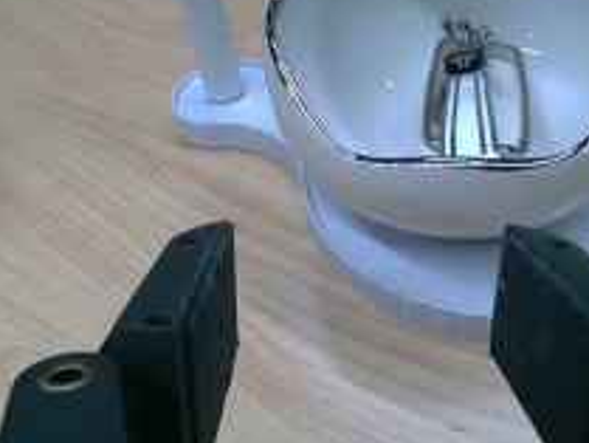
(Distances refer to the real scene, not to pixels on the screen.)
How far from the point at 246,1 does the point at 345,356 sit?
0.945 ft

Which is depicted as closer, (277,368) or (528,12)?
(277,368)

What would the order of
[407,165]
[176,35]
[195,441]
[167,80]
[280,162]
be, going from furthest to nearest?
[176,35]
[167,80]
[280,162]
[407,165]
[195,441]

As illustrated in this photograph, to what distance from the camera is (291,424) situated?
0.200m

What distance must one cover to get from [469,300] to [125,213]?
16.5 cm

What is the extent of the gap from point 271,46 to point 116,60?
22.9 centimetres

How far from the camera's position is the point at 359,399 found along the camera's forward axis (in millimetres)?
202

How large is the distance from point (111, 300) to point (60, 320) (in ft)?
0.070

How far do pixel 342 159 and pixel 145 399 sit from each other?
12.1 cm

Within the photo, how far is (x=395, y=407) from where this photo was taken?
198 millimetres

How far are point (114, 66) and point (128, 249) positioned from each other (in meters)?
0.165

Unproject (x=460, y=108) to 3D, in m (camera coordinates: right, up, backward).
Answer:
(0.060, 0.041, -0.221)

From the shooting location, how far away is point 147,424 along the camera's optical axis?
76 mm

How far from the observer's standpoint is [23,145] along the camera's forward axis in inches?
13.66

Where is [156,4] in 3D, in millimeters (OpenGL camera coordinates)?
(-97, 153, -442)

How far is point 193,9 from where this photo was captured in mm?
283

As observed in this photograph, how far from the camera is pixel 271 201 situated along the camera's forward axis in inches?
10.92

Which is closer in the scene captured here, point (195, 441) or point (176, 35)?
point (195, 441)

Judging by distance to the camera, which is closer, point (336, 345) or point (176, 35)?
point (336, 345)

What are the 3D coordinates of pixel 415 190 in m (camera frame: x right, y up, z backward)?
(0.036, 0.009, -0.179)

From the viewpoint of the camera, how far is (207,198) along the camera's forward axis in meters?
0.288

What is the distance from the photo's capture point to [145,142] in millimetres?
327

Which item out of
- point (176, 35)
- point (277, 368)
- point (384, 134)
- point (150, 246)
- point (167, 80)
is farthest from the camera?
point (176, 35)
